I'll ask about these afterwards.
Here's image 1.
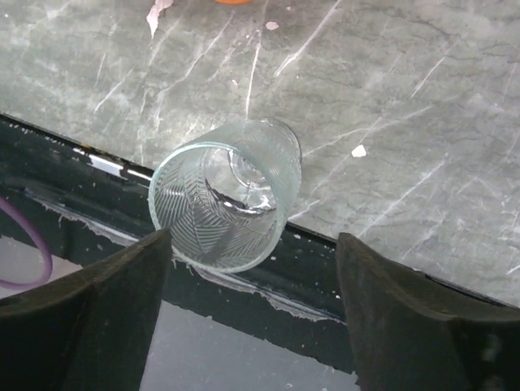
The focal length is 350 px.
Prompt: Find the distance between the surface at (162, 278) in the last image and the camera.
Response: 13.9 centimeters, roughly.

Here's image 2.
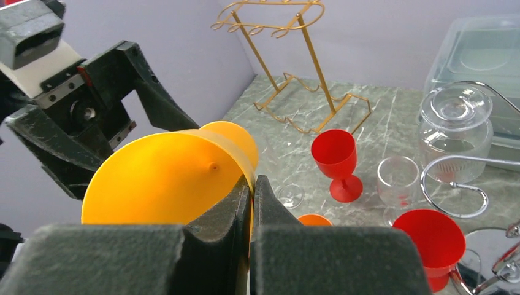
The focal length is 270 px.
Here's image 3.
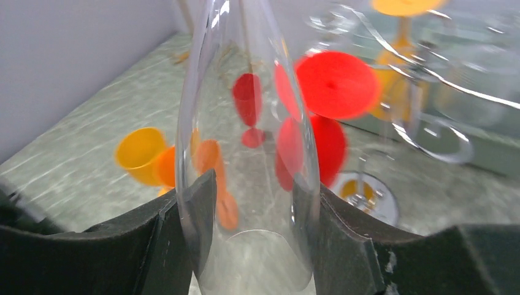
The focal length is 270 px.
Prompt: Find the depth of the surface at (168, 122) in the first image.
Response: 28.1 centimeters from the camera.

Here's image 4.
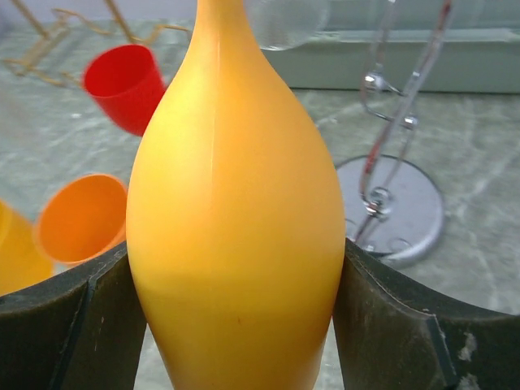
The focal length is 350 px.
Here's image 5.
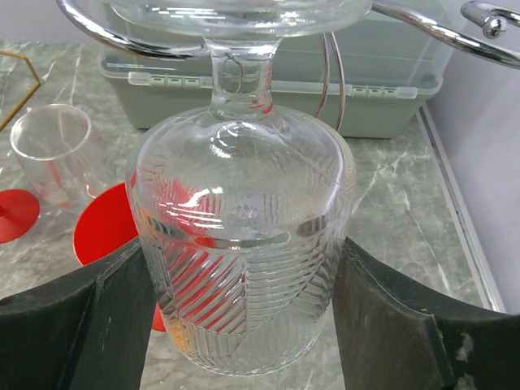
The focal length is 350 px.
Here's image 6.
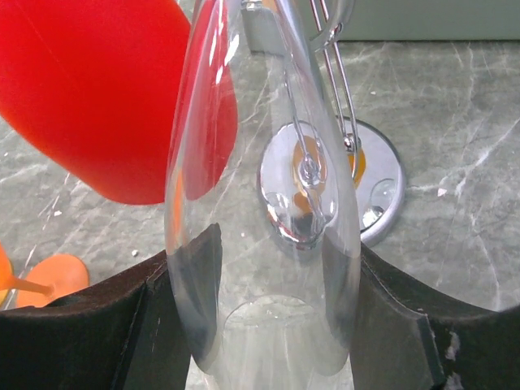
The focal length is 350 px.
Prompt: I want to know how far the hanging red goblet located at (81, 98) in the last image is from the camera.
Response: It's roughly 11.0 centimeters from the lens.

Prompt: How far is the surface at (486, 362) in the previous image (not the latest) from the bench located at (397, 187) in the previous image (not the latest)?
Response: 47.3 centimeters

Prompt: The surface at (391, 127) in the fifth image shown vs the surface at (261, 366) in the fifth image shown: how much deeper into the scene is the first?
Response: 38.1 centimeters more distance.

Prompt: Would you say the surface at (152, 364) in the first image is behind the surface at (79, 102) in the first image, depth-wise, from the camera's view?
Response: yes

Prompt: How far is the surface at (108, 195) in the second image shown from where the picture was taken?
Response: It's about 13.5 centimeters away.

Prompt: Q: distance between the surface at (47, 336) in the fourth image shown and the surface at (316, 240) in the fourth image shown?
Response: Looks like 6.2 centimeters.

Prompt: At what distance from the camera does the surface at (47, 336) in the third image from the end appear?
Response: Somewhere near 6.7 centimeters.

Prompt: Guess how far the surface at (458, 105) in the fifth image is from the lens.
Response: Somewhere near 55.9 centimeters.

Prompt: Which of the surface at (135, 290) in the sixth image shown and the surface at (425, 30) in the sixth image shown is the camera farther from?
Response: The more distant is the surface at (425, 30) in the sixth image shown.

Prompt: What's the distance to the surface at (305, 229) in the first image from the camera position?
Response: Around 28.7 centimeters.

